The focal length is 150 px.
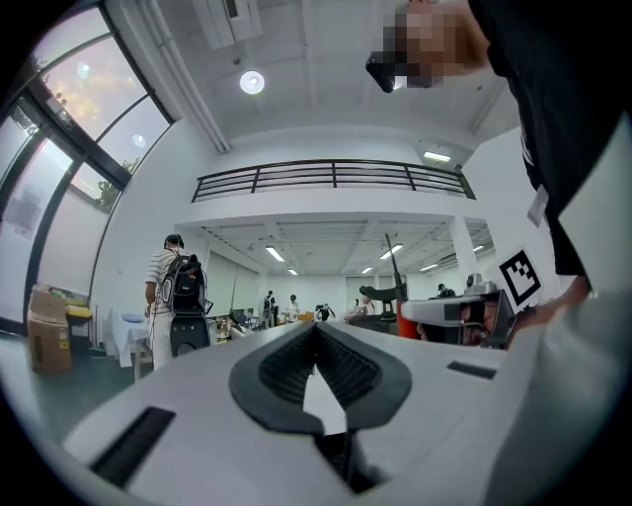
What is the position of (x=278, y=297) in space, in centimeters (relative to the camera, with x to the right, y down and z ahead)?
(-155.2, 209.6, 628.3)

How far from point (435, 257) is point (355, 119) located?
213.73 inches

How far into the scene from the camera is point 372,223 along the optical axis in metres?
2.561

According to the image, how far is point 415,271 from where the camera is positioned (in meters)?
5.708

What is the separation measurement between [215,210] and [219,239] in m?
1.689

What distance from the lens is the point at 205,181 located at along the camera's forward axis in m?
2.819

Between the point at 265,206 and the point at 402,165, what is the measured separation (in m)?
2.816

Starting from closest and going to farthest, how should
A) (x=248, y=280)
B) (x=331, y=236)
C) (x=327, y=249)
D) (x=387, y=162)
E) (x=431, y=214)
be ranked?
1. (x=431, y=214)
2. (x=387, y=162)
3. (x=331, y=236)
4. (x=327, y=249)
5. (x=248, y=280)

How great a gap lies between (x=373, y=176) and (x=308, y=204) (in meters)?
1.464

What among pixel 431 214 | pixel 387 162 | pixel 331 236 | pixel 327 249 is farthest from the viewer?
pixel 327 249

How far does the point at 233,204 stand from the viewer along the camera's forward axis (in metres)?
2.291

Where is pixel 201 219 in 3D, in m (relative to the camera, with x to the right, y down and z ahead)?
(-2.009, -0.546, 2.273)

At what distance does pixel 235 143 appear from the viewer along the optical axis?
10.466 feet

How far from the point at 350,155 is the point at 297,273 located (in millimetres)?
4848

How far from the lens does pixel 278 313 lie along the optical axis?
20.431ft

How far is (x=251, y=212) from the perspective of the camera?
7.258 feet

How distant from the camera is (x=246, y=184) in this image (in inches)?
105.00

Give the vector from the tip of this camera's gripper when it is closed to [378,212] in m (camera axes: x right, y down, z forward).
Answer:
(0.976, -0.626, 2.027)

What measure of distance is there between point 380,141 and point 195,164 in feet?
14.509

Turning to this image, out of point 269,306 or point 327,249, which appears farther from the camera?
point 269,306

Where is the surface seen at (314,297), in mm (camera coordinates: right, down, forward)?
(9, 2044, 6208)

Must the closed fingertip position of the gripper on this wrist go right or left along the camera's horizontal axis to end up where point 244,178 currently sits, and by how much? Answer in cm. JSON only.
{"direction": "left", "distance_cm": 143.5}

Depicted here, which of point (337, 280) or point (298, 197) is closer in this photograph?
point (298, 197)

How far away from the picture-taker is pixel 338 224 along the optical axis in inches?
115.79

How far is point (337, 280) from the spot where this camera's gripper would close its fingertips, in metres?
6.444

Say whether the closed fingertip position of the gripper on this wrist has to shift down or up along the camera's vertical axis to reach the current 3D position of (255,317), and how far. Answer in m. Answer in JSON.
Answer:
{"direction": "down", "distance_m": 2.648}
